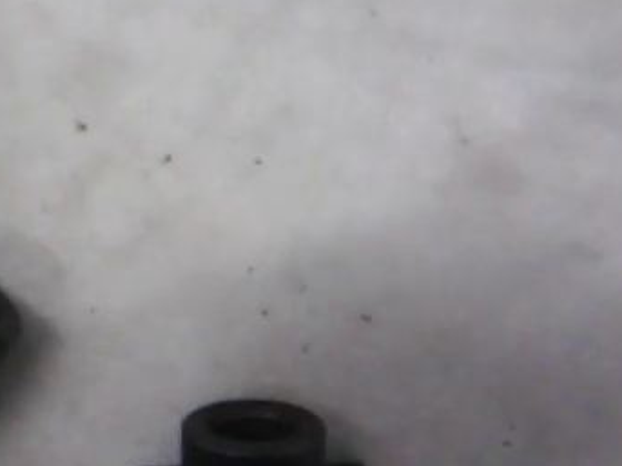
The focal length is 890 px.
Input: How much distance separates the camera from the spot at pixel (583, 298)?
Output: Maybe 11.2 cm.
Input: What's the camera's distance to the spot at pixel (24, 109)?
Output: Roughly 10.8 cm.
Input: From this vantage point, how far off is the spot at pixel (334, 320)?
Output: About 11.2 cm from the camera.
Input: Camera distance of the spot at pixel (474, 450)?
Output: About 11.5 cm from the camera.
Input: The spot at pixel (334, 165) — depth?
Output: Around 10.9 cm.
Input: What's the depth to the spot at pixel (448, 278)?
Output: 11.2 cm or so.
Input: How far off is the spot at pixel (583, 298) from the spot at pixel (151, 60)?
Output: Looks like 6.0 cm.
